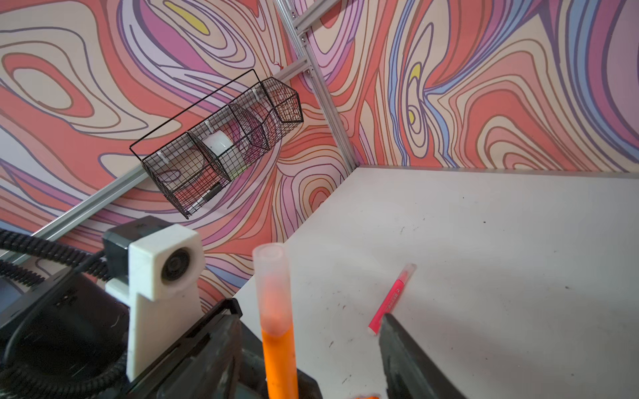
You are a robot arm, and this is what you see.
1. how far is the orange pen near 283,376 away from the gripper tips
I estimate 26 millimeters.
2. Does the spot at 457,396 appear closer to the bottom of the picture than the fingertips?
Yes.
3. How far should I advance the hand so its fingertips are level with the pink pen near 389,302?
The pink pen near 389,302: 208 millimeters.
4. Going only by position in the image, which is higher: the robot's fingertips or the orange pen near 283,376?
The robot's fingertips are higher in the image.
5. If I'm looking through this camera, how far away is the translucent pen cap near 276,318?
The translucent pen cap near 276,318 sits about 106 millimeters away.
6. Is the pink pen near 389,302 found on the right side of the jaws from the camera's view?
Yes.
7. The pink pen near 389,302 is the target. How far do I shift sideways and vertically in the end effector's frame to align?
To center the pink pen near 389,302 on the tool axis, the gripper moves 137 millimeters right and 233 millimeters down.
